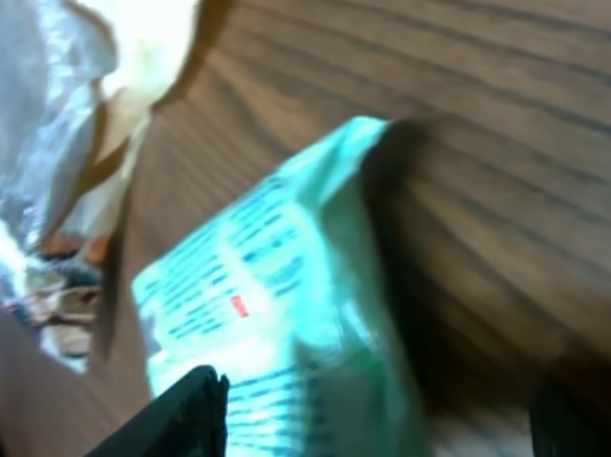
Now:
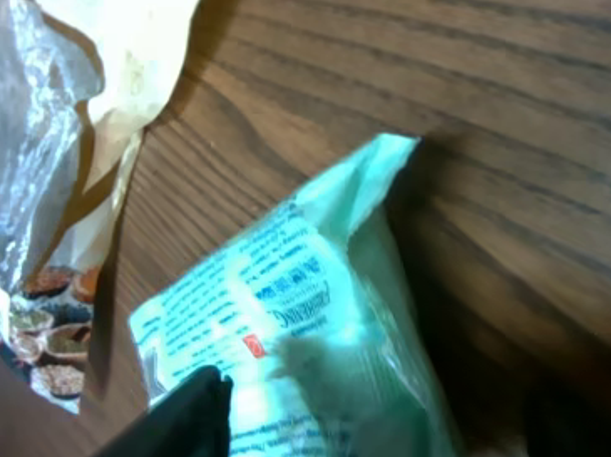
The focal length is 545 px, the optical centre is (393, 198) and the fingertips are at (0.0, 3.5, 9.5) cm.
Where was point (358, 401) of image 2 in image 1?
[325, 353]
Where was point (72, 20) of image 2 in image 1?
[92, 3]
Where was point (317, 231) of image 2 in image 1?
[294, 201]
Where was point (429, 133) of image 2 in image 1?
[402, 116]
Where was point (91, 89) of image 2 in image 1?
[106, 67]
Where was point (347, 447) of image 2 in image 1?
[315, 394]
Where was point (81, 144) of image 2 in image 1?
[95, 118]
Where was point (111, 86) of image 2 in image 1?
[124, 65]
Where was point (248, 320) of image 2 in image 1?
[235, 282]
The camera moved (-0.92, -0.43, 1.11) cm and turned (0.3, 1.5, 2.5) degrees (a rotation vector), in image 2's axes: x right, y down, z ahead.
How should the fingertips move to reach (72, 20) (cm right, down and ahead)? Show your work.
In image 1: (92, 3)
Lens distortion: small
With the camera's turn undone = (92, 3) rotated by (-0.3, -1.5, -2.5) degrees = (65, 17)
Shift in x = 65 − 72 = -7 px, too small to triangulate
Estimated depth ≈ 14.7 cm
Right of the camera = (x − centre x) × depth / focal length = (72 − 393) × 14.7 / 545 = -8.7 cm
Down from the camera = (y − centre y) × depth / focal length = (20 − 198) × 14.7 / 545 = -4.8 cm
From the fingertips = (right, down, depth) − fingertips = (-8.7, -4.8, 14.7) − (0.0, 3.5, 9.5) = (-8.7, -8.3, 5.2) cm
Between the fingers? no
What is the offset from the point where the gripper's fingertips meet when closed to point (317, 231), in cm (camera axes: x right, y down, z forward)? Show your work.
In image 1: (294, 201)
Lens distortion: small
With the camera's turn undone = (294, 201) rotated by (-0.3, -1.5, -2.5) degrees = (279, 209)
Shift in x = 279 − 317 = -38 px
Pixels from centre = 279 − 393 = -114 px
Depth = (focal length × move right − pixels from centre × move ahead) / shift = (545 × (-0.92) − (-114) × 1.11) / (-38) = (-501.4 − (-126.54)) / (-38) = -374.86 / (-38) = 9.9 cm
Right of the camera = (x − centre x) × depth / focal length = (317 − 393) × 9.9 / 545 = -1.4 cm
Down from the camera = (y − centre y) × depth / focal length = (231 − 198) × 9.9 / 545 = 0.6 cm
From the fingertips = (right, down, depth) − fingertips = (-1.4, 0.6, 9.9) − (0.0, 3.5, 9.5) = (-1.4, -2.9, 0.4) cm
Between the fingers? no
